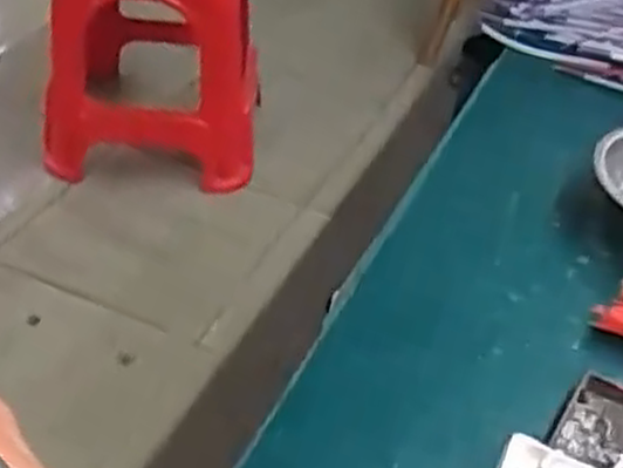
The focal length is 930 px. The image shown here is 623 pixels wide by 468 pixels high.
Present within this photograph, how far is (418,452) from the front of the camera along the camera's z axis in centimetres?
46.8

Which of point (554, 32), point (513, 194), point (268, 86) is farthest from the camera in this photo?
point (268, 86)

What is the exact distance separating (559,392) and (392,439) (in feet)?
0.326

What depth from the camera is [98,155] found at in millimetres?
1744

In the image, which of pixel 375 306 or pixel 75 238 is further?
pixel 75 238

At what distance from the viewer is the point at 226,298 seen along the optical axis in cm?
163.0

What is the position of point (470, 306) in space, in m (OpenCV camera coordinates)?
(0.094, 0.043, 0.550)

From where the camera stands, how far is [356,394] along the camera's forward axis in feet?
1.623

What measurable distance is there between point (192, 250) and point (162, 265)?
0.060 metres

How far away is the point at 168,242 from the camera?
168.0cm

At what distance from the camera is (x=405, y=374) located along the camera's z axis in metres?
0.507

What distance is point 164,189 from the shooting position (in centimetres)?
171.4

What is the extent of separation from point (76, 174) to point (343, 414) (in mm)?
1305

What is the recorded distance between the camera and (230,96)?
163.5 cm

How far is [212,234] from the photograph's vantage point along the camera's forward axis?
1691 mm

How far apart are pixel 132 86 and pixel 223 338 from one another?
0.755 metres

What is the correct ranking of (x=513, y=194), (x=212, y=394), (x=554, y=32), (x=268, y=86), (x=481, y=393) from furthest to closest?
1. (x=268, y=86)
2. (x=212, y=394)
3. (x=554, y=32)
4. (x=513, y=194)
5. (x=481, y=393)

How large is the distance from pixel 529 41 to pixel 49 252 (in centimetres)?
105.3

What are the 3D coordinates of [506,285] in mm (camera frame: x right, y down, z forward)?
(119, 31, 564)

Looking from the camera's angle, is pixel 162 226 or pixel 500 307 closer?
pixel 500 307

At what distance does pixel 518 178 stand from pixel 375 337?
0.190 meters

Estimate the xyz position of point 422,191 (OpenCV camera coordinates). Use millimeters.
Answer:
(74, -28, 623)

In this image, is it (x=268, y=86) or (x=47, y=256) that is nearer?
(x=47, y=256)
